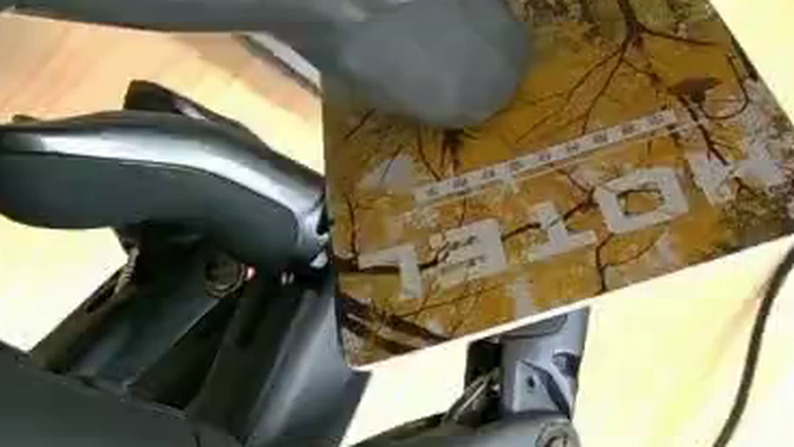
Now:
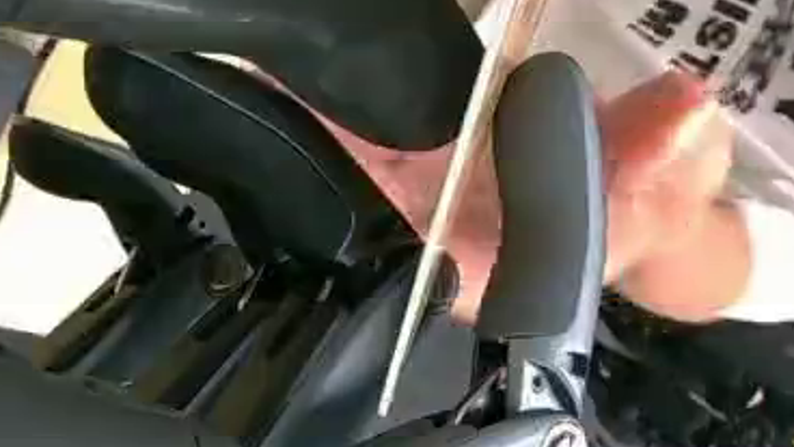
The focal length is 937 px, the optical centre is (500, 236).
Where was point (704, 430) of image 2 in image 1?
out of view
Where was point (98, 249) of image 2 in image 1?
out of view
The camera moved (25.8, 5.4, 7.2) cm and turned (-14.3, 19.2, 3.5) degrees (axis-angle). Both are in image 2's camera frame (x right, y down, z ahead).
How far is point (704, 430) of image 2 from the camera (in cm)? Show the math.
Same point in image 1: out of view, so can't triangulate
Estimated depth ≈ 196.1 cm
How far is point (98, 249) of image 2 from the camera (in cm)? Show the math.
Same point in image 1: out of view, so can't triangulate
Estimated depth ≈ 52.2 cm
